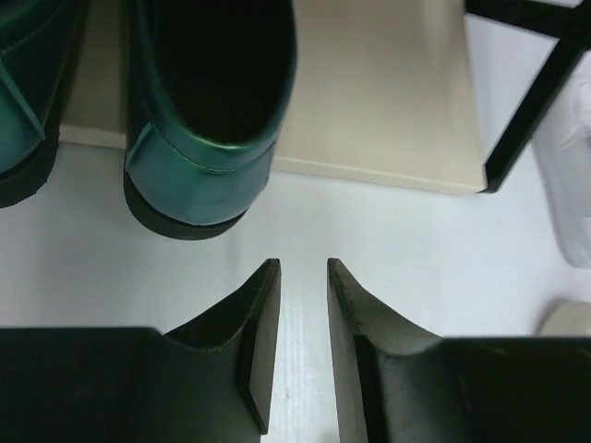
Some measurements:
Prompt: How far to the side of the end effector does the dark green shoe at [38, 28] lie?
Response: It comes to 93 mm to the left.

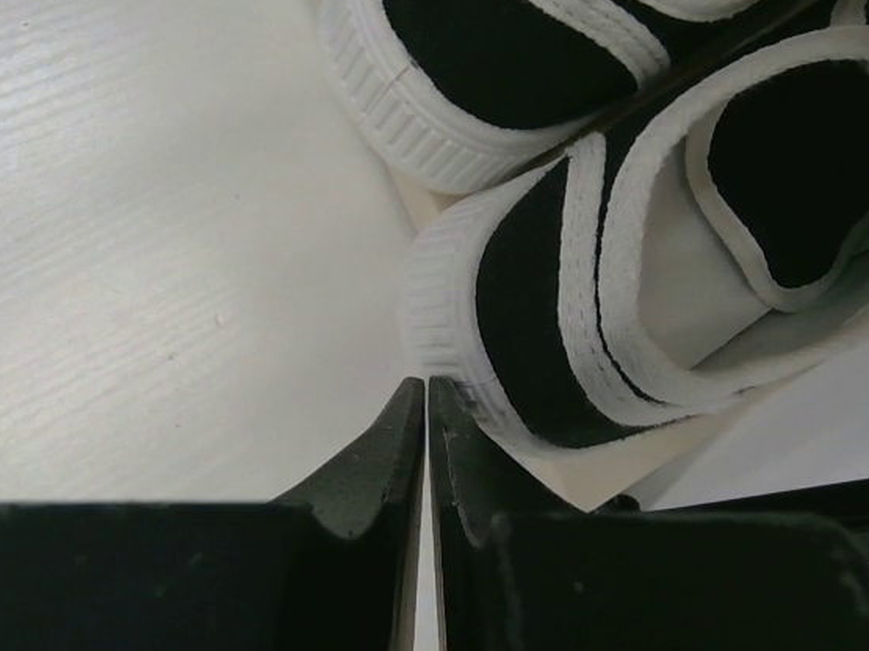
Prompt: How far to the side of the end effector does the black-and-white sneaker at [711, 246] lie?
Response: It comes to 78 mm to the right.

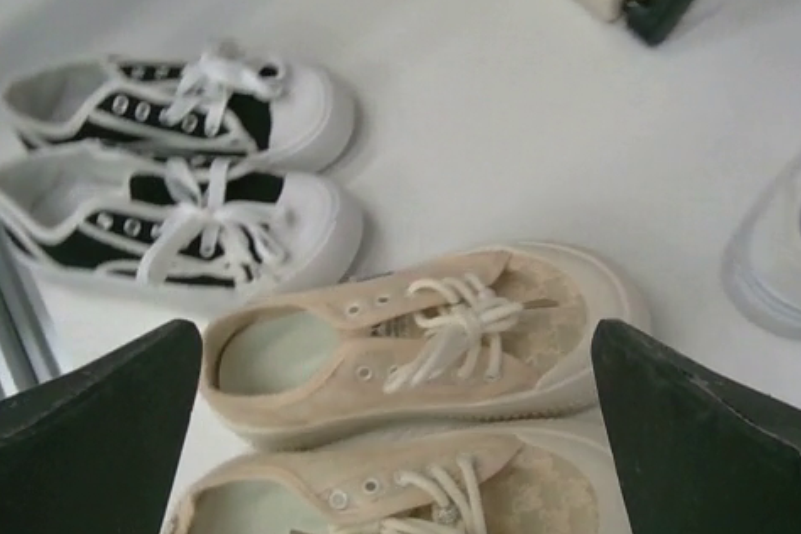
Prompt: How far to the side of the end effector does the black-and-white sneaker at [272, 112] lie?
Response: It comes to 86 mm to the left.

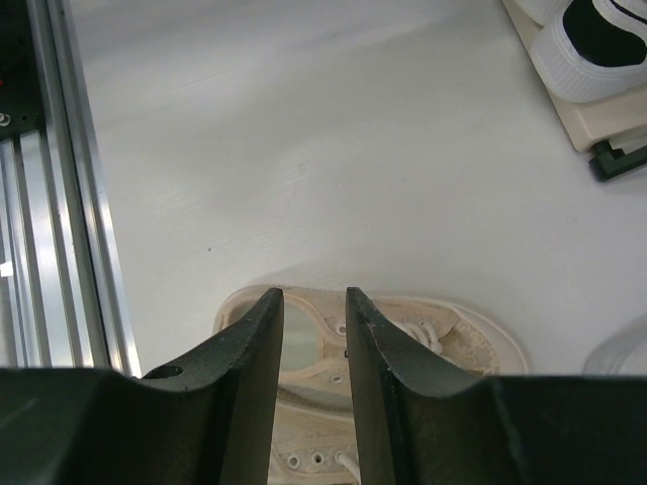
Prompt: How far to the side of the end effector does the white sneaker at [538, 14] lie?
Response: It comes to 195 mm to the right.

